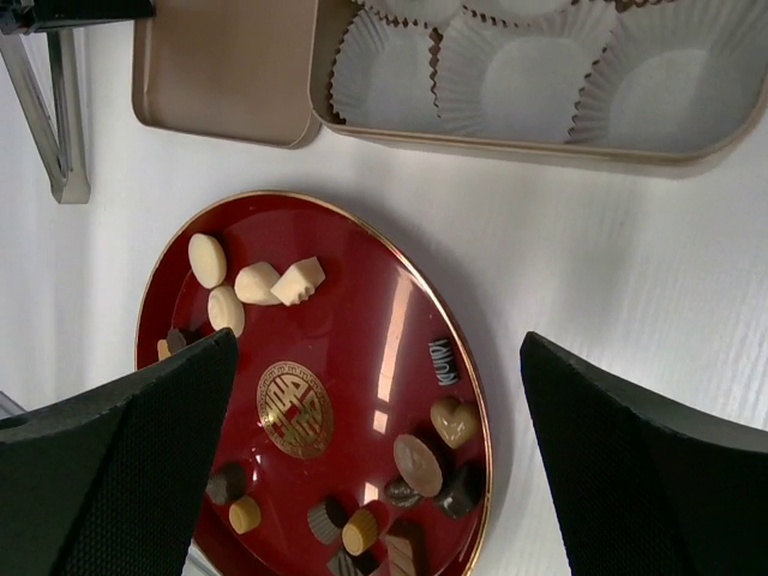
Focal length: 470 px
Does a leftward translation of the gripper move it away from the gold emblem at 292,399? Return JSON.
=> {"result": false}
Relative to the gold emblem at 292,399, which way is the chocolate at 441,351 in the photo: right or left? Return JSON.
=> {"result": "right"}
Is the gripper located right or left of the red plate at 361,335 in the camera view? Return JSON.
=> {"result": "right"}
